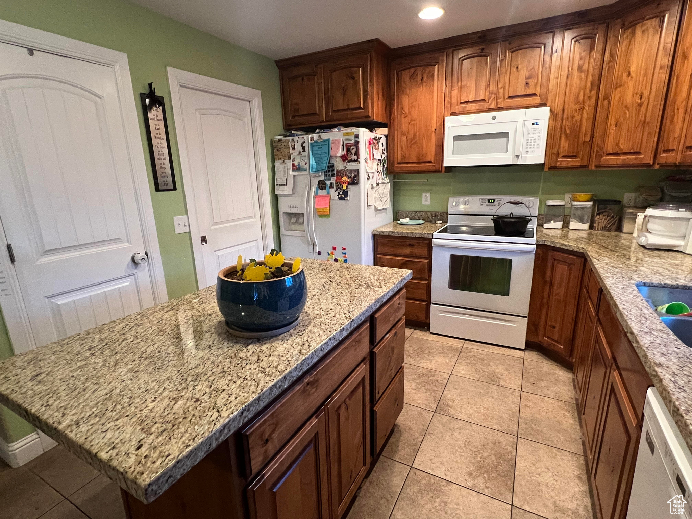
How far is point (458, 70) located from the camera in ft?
8.89

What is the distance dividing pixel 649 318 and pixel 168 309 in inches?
65.8

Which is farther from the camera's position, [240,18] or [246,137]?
[246,137]

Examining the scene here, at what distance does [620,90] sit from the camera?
88.5 inches

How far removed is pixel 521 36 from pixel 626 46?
637 mm

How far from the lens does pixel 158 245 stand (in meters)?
2.23

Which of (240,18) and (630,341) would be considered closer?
(630,341)

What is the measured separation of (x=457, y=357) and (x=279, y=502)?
1.97 m

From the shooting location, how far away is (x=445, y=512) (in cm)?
145

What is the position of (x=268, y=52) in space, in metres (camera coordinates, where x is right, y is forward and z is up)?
(-0.63, 2.81, 1.67)

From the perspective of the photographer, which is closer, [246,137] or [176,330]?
[176,330]

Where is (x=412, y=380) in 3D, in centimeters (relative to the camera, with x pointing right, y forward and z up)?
(44, 234, -82)

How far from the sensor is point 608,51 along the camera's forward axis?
228cm

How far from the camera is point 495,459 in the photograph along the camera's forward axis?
1.70m

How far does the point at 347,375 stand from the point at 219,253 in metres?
1.79

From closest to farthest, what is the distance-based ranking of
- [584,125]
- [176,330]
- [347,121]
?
[176,330] → [584,125] → [347,121]

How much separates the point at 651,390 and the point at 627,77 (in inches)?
87.0

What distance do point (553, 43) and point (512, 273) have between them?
161 centimetres

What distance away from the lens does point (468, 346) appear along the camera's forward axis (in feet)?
9.09

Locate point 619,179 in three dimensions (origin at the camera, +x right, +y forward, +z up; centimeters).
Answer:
(207, 263, 60)

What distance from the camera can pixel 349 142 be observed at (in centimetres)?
265

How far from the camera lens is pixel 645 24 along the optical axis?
2.09 metres

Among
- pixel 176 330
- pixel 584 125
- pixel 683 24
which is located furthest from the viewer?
pixel 584 125
